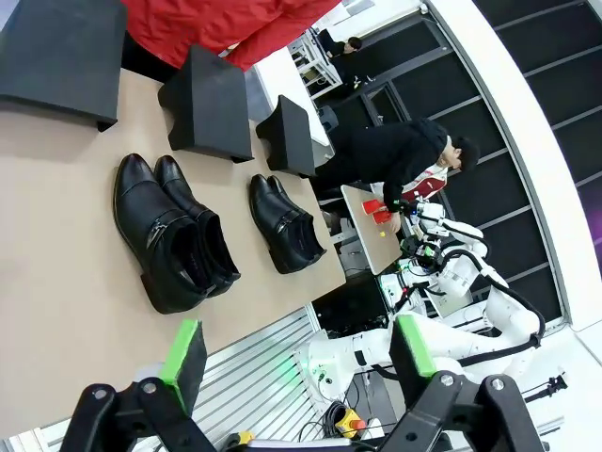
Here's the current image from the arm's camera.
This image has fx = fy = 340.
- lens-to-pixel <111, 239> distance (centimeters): 45.8
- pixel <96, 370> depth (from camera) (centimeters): 35.4
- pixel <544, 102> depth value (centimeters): 324.8
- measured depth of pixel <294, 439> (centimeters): 82.9
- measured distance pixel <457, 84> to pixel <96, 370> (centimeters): 486.2
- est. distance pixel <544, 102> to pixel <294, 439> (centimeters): 444.9
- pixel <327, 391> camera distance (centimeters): 99.7
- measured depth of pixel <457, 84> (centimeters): 399.5
